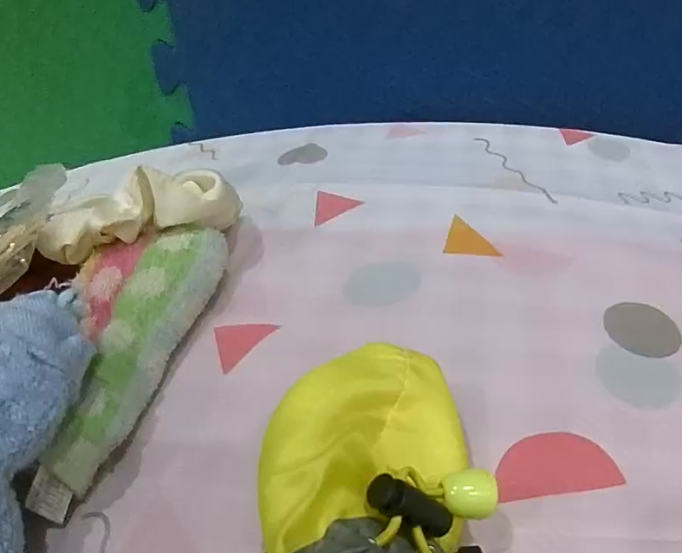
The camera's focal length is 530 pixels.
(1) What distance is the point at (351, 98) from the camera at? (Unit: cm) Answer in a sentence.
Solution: By my estimate, the point at (351, 98) is 36.4 cm from the camera.
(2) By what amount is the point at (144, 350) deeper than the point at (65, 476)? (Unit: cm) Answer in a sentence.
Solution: The distance from the camera to the point at (144, 350) exceeds that to the point at (65, 476) by 3.9 cm.
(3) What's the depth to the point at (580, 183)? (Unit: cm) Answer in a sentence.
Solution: From the viewpoint of this photo, the point at (580, 183) is 26.8 cm away.
